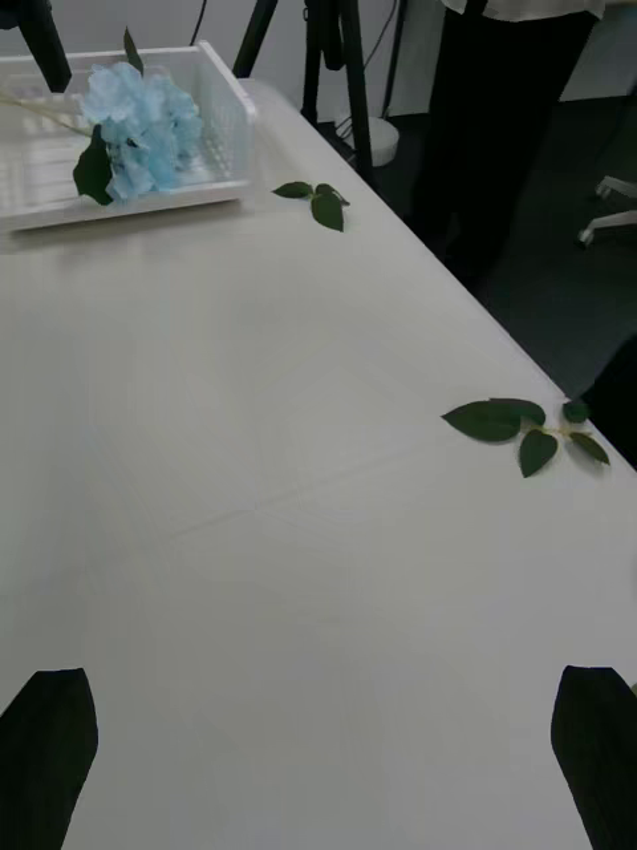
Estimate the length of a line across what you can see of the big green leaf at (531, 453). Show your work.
Real size ≈ 2.6 cm
Edges: (521, 448), (547, 461)
Size in pixels = sqrt((547 - 521)^2 + (461 - 448)^2) = 29 px
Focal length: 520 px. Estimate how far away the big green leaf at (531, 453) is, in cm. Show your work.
Depth = focal length * real size / size in pixels = 520 * 2.6 / 29 = 46.6 cm
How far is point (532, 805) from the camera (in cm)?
33.5
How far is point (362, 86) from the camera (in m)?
1.14
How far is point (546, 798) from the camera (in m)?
0.34
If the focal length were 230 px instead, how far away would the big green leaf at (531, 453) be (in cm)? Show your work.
Depth = focal length * real size / size in pixels = 230 * 2.6 / 29 = 20.6 cm
